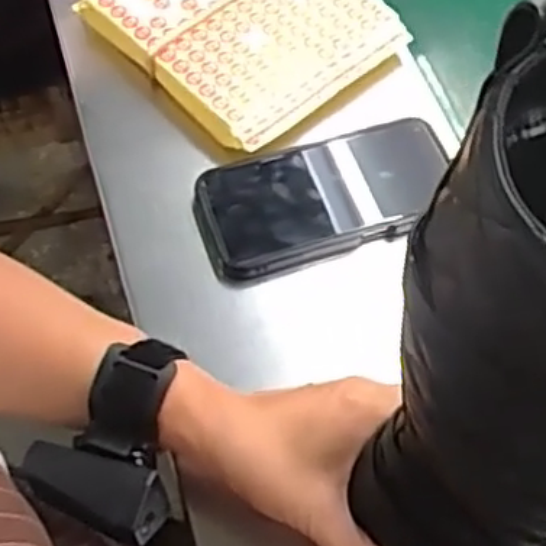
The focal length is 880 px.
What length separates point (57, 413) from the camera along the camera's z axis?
449 millimetres

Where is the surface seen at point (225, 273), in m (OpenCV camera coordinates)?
(-0.030, 0.000, 0.550)

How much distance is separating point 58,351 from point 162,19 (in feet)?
0.916

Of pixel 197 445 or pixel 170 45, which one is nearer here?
pixel 197 445

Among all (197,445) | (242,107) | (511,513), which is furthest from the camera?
(242,107)

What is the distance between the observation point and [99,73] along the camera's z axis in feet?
2.846

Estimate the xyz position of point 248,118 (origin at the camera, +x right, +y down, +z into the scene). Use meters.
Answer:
(-0.016, -0.103, 0.582)

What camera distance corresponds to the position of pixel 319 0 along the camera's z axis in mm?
627

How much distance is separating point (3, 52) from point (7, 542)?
608 mm

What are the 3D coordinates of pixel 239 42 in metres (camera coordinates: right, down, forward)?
(-0.023, -0.160, 0.607)

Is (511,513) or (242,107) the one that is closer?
(511,513)

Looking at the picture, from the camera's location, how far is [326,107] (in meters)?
0.604

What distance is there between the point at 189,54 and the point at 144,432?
0.281 m

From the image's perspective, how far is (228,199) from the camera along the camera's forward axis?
560mm

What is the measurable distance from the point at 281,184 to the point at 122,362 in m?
0.189

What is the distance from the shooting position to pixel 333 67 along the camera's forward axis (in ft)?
1.982

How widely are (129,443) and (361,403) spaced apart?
0.116m

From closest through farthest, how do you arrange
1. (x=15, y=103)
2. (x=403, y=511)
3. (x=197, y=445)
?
(x=403, y=511) < (x=197, y=445) < (x=15, y=103)

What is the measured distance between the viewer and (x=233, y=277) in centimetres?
54.4

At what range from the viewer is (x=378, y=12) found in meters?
0.622

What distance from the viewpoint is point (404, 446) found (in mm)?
351

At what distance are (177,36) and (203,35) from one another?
0.018 m
